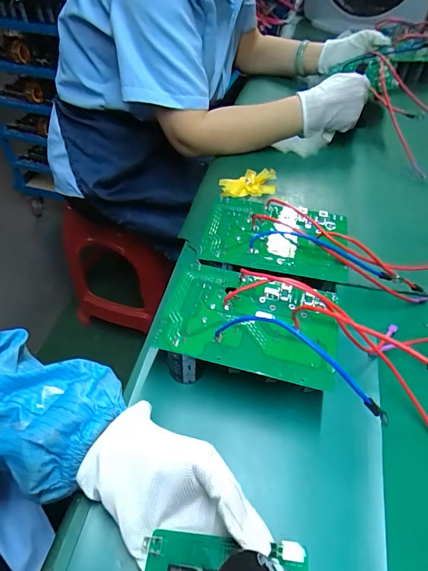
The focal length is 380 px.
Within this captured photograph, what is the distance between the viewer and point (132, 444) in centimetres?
27.4

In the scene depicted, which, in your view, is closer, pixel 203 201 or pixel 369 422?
pixel 369 422

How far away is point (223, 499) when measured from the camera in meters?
0.239

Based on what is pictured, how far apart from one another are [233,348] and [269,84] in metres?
0.793

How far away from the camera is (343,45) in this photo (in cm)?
78.1

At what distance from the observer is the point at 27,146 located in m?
1.510

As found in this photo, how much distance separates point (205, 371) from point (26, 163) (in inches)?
60.84

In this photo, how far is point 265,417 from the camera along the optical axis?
34.2cm

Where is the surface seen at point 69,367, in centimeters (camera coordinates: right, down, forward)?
(-13.0, 7.4, 34.0)

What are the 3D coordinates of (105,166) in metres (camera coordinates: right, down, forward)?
(-0.214, -0.234, 0.742)

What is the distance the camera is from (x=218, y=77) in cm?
79.0

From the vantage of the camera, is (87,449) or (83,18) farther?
(83,18)

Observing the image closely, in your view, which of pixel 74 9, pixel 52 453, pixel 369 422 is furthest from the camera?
pixel 74 9

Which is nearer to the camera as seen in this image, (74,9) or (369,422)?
(369,422)

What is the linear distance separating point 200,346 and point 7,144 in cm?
159.5

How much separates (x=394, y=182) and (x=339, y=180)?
9.7 cm

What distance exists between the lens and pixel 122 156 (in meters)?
0.728

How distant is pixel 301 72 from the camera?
865mm

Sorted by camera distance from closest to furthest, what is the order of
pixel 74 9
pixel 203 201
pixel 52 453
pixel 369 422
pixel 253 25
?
pixel 52 453 < pixel 369 422 < pixel 203 201 < pixel 74 9 < pixel 253 25

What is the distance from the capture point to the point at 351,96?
61.3 cm

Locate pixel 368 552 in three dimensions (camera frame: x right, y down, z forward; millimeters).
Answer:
(114, 197, 279)

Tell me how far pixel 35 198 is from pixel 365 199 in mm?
1440

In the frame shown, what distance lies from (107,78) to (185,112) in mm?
186
